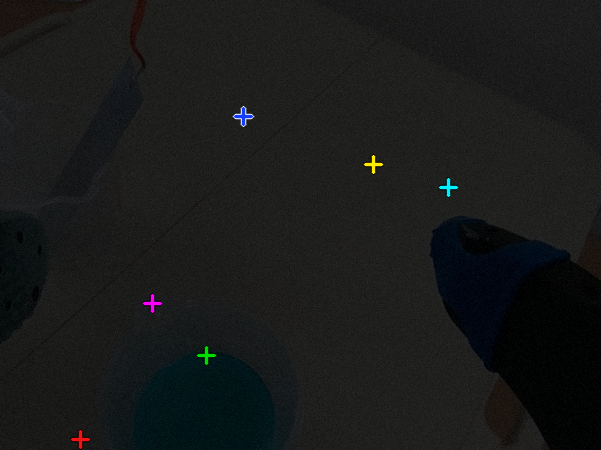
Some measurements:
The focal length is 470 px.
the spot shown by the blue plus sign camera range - 0.443 m
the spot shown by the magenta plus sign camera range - 0.332 m
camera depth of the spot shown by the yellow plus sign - 0.431 m
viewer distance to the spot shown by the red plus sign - 0.278 m
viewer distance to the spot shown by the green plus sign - 0.289 m
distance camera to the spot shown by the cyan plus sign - 0.428 m
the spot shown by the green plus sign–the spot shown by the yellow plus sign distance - 0.232 m
